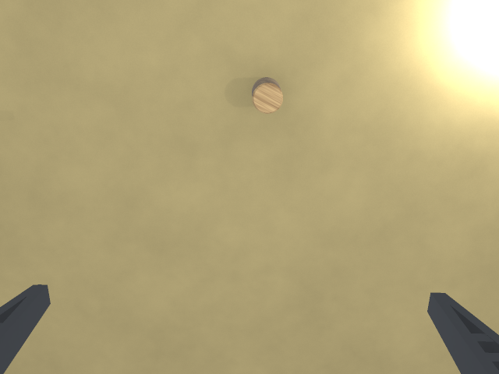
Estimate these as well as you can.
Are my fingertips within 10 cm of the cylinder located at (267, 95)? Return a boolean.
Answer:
False
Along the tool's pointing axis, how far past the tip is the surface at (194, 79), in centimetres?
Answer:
26.8 cm
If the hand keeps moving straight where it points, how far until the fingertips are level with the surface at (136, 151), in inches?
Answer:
10.6 in
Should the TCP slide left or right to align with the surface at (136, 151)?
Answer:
Left
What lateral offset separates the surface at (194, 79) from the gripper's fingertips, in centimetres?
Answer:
Left 4.5 cm
